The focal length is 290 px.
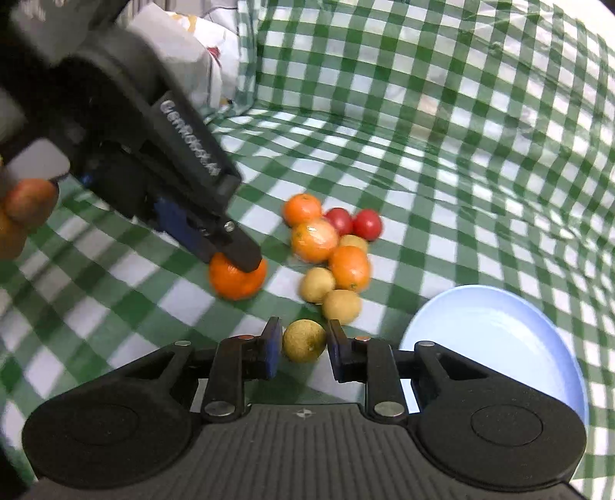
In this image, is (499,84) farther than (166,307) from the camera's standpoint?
Yes

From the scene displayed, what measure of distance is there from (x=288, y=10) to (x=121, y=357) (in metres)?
0.598

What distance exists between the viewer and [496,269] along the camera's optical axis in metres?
0.272

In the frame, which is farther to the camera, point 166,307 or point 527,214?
point 527,214

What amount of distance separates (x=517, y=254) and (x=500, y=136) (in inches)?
9.49

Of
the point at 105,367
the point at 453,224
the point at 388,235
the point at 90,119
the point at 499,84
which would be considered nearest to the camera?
the point at 90,119

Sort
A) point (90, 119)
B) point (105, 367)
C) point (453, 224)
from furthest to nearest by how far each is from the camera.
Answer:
point (453, 224)
point (105, 367)
point (90, 119)

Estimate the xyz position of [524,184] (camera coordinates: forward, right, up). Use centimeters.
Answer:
(41.5, 41.6, 13.8)

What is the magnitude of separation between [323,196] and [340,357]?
253 mm

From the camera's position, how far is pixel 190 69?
35.9 cm

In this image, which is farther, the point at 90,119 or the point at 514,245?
the point at 514,245

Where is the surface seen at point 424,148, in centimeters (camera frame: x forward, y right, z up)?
(46.3, 21.6, 19.8)

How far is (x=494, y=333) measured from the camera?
8.22 inches

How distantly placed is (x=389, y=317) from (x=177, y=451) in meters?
0.203

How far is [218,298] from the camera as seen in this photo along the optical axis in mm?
212

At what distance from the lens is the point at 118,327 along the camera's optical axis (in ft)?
0.573

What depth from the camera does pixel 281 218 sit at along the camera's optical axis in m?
0.292

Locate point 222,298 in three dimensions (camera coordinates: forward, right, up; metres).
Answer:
(0.213, -0.063, -0.031)

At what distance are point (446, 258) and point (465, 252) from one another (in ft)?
0.106

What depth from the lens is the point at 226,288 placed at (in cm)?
18.0

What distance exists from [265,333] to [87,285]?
0.184 m

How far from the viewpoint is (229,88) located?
46.8 cm

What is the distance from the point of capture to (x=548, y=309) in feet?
0.783
